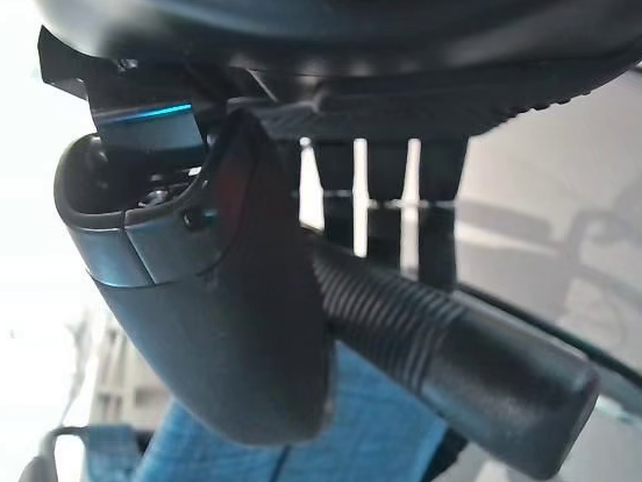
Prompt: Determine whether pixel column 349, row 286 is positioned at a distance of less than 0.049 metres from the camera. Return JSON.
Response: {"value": false}

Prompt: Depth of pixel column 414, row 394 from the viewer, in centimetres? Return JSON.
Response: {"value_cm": 9.5}

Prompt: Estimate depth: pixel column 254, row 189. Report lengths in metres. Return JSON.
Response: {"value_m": 0.067}

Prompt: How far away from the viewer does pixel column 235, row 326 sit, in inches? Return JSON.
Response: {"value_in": 2.6}

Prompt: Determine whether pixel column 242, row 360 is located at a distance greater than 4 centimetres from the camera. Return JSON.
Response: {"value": true}

